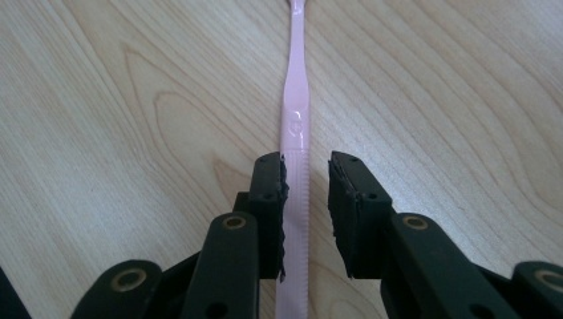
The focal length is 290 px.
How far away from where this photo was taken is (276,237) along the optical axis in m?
0.075

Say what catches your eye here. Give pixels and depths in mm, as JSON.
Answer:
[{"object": "toothbrush", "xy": [296, 120], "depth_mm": 129}]

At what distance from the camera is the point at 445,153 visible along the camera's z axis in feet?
0.415

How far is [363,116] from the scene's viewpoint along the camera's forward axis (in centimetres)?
13.0

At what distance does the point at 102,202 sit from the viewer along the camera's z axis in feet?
0.421

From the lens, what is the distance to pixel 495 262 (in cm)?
11.9

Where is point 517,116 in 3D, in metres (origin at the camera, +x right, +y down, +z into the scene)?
(0.105, -0.019, 0.128)

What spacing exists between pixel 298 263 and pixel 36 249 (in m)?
0.116

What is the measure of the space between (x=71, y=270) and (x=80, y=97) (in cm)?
7.9

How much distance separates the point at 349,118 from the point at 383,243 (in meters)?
0.069

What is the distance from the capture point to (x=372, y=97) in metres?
0.131

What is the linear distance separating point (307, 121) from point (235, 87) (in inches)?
1.46

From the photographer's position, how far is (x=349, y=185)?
8.0 cm

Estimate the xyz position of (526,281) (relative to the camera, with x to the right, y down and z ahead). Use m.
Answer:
(0.046, 0.023, 0.054)

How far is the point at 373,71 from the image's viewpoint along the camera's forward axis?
133mm
